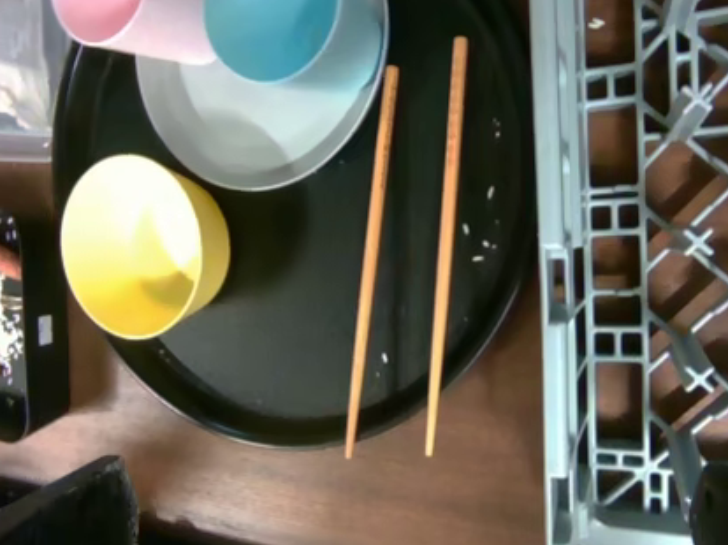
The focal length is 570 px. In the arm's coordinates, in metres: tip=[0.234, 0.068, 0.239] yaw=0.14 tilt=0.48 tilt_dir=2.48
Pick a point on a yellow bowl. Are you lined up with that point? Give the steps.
Yellow bowl: at (146, 236)
Spot straight below the gripper: (554, 307)
Offset right in the image ≈ -0.293 m
Offset up in the image ≈ 0.038 m
Image right, in the arm's axes = (cos(yaw), sin(yaw)) = (cos(0.14), sin(0.14)) = (0.990, 0.140)
Image up, in the arm's axes = (-sin(yaw), cos(yaw)) = (-0.140, 0.990)
Move = offset right × image right + offset up × image up = -0.293 × (0.990, 0.140) + 0.038 × (-0.140, 0.990) = (-0.295, -0.003) m
Goal = tip + move = (0.234, 0.068) + (-0.295, -0.003) = (-0.061, 0.065) m
Distance to move = √((-0.295)² + (-0.003)²) = 0.295 m
Lined up (within 0.02 m)? 0.295 ≥ 0.02, so no
